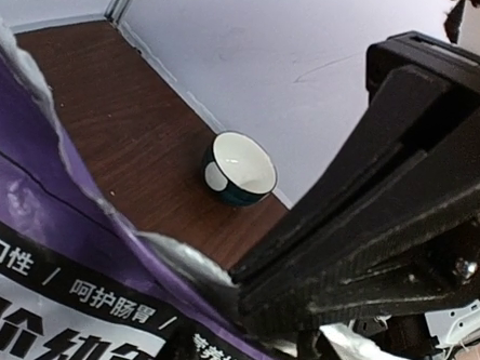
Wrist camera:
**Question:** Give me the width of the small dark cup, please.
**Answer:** 4.2 inches.

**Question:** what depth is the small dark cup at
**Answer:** 20.9 inches.

